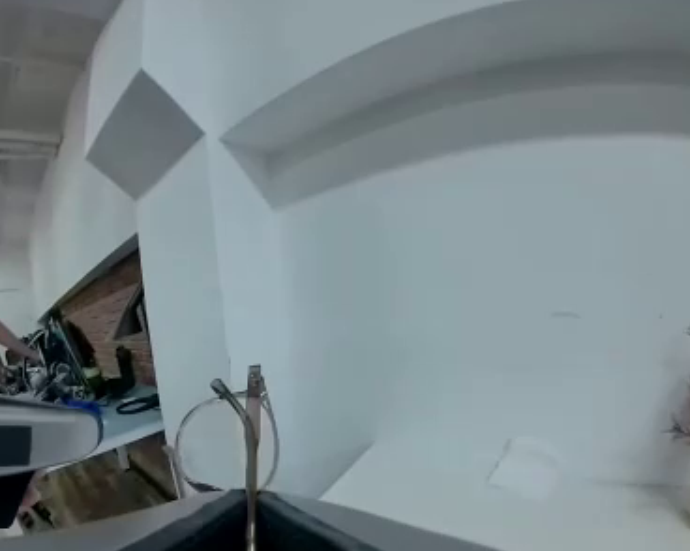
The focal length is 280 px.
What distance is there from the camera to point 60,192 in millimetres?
1570

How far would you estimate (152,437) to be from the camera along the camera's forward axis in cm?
110.6

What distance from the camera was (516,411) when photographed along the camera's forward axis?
45.3 centimetres

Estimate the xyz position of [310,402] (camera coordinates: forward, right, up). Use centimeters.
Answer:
(64.3, -7.4, -30.6)

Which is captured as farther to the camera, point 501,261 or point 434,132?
point 434,132

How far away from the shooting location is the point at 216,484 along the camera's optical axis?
0.536 m

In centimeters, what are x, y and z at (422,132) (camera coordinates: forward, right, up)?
(55.7, 15.5, 27.3)

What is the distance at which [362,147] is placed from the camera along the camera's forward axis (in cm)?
61.1

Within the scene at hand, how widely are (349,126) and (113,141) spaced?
59.5 centimetres

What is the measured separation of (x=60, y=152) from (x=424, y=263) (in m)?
2.861

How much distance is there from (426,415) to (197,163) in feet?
2.366

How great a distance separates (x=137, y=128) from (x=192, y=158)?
0.553 ft

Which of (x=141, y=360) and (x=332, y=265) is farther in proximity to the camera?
(x=141, y=360)

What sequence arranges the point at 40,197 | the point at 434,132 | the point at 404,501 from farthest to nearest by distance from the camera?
the point at 40,197 > the point at 434,132 > the point at 404,501

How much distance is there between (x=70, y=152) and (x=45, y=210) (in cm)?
122.4

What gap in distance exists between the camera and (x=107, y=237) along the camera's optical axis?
3.297 feet

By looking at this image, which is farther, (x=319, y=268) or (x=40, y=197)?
(x=40, y=197)

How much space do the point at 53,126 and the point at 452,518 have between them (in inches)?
134.87

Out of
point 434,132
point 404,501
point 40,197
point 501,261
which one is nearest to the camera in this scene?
point 404,501

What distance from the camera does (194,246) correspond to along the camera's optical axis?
58.8 centimetres

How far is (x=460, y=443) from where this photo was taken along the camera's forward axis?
487 mm

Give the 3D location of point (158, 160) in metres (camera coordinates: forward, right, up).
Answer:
(0.636, -0.455, 0.330)

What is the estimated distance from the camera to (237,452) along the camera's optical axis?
0.517m
